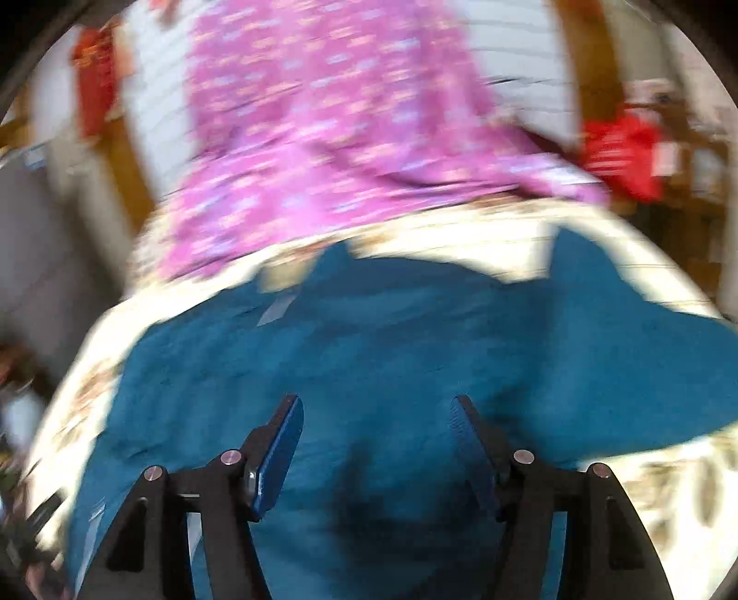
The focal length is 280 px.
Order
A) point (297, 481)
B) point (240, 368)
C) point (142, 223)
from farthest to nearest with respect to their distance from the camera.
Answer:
point (142, 223) → point (240, 368) → point (297, 481)

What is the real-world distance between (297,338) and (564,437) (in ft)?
0.860

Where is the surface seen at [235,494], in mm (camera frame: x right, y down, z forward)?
(-36, 44, 60)

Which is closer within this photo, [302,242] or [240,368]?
[240,368]

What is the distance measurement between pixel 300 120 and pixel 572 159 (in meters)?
0.938

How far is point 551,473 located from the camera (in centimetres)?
6.2

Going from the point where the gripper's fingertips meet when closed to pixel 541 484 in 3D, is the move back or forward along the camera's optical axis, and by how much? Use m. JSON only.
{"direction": "back", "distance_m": 0.071}

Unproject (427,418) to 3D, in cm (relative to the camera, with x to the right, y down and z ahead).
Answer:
(4.1, 6.7, 19.9)

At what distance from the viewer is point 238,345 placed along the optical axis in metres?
0.315

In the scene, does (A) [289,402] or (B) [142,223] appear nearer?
(A) [289,402]

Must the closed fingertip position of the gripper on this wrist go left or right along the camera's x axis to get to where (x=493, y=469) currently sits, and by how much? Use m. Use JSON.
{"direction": "right", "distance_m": 0.033}

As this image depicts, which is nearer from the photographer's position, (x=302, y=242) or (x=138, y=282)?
(x=302, y=242)

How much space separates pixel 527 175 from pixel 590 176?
1.167ft

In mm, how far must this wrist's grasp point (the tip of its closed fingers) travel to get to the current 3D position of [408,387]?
98

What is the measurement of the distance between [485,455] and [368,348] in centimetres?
19.4

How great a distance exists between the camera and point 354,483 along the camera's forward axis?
0.554ft

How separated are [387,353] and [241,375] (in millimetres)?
156

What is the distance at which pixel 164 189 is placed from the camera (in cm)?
90.7

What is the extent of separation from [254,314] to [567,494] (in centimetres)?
36.7

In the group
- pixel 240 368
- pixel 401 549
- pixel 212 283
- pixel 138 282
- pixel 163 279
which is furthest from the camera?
pixel 138 282

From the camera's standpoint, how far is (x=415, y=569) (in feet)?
0.382

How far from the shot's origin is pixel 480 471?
0.075 meters

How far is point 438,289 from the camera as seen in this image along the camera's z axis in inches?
11.81

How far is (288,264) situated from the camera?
502 millimetres

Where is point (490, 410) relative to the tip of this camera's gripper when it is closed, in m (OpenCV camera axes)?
(0.079, 0.020, 0.046)

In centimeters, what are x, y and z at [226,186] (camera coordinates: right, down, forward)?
(-38.6, -37.3, 61.6)

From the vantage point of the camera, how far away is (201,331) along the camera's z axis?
1.149 ft
